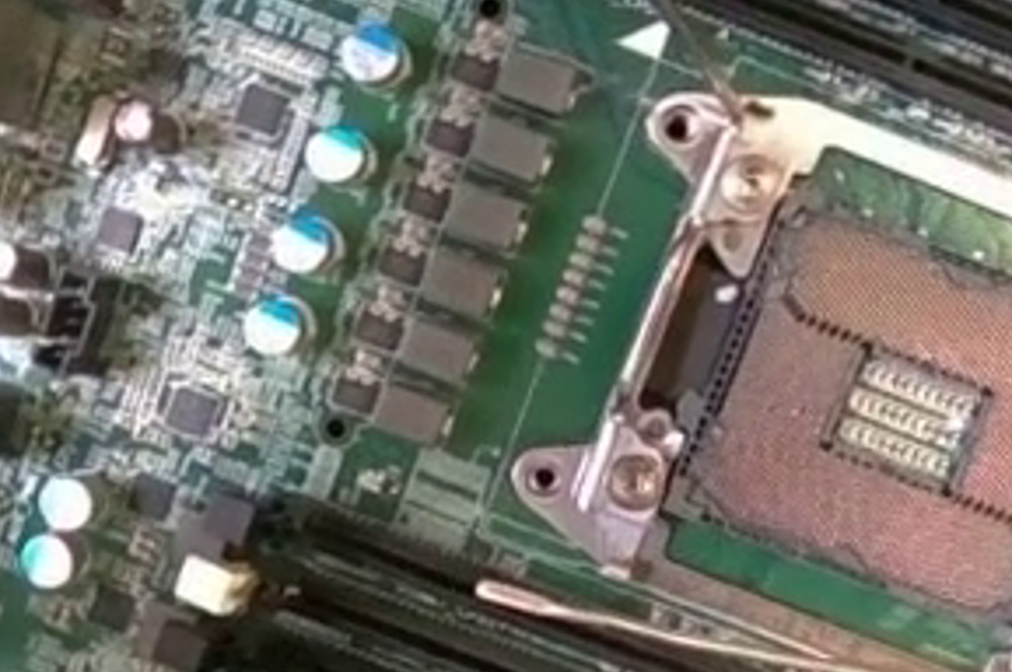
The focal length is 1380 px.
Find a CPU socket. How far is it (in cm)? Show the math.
Location: (926, 400)
Endpoints: (858, 574), (979, 150)
Size in the image = √((979 - 858)² + (574 - 150)²) = 441 px
True size ≈ 6.5 cm
Depth = focal length · true size / size in the image = 1380 · 6.5 / 441 = 20.3 cm
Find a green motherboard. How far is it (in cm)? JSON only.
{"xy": [628, 173], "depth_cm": 20.4}
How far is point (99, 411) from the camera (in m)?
0.211
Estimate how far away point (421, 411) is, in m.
0.203
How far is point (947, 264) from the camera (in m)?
0.202
